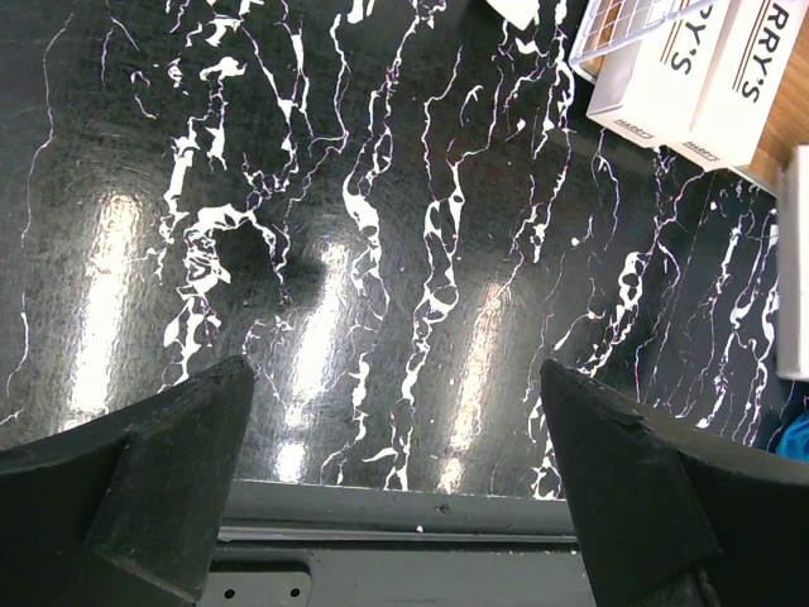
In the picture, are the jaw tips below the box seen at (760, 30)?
Yes.
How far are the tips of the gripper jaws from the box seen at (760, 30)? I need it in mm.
346 millimetres.
